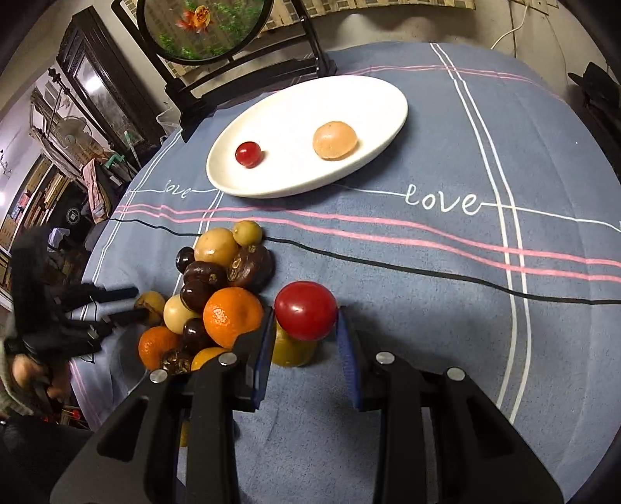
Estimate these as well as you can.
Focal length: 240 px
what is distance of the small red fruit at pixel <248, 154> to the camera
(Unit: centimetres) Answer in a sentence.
The small red fruit at pixel <248, 154> has a depth from the camera of 26.1 centimetres.
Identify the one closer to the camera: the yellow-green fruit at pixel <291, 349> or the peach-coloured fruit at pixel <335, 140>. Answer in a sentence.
Of the yellow-green fruit at pixel <291, 349> and the peach-coloured fruit at pixel <335, 140>, the camera is closer to the yellow-green fruit.
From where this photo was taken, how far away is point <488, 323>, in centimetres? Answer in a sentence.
Point <488, 323> appears at a camera distance of 11.2 centimetres.
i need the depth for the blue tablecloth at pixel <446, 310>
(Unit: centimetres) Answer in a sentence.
In this image, the depth of the blue tablecloth at pixel <446, 310> is roughly 13.0 centimetres.
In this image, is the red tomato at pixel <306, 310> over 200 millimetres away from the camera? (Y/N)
N.
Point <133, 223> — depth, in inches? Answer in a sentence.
The camera is separated from point <133, 223> by 13.8 inches.
